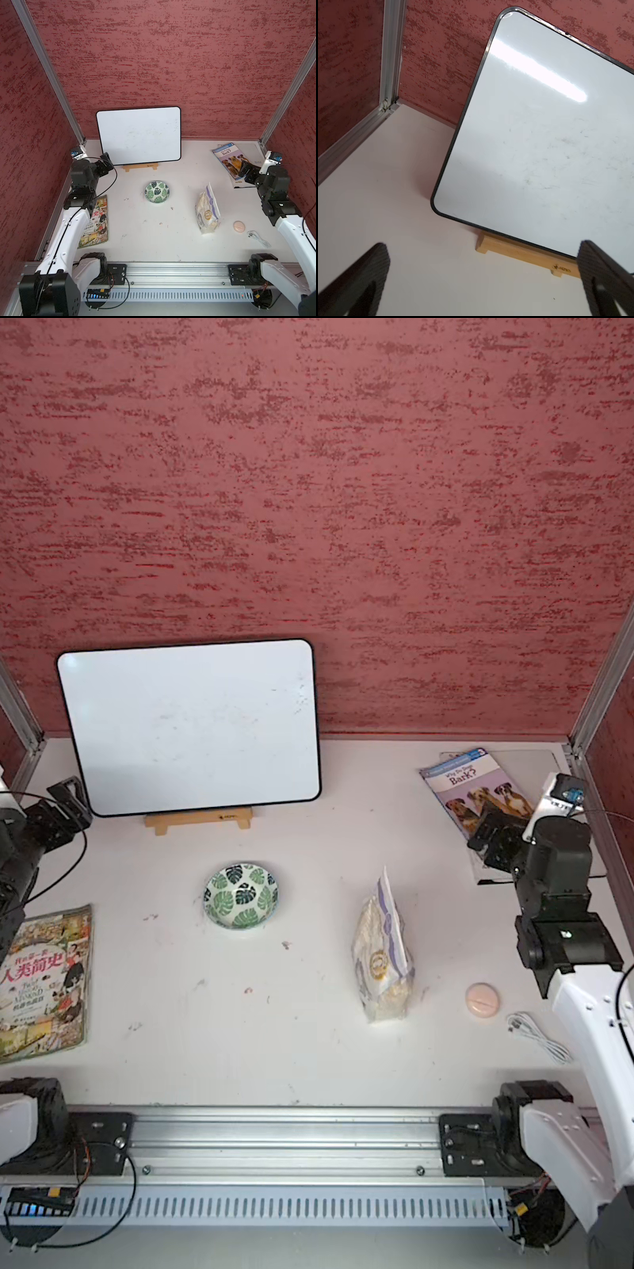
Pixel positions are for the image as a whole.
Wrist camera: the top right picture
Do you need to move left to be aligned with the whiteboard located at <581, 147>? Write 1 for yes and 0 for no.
0

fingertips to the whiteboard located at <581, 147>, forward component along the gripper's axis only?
~0.197 meters

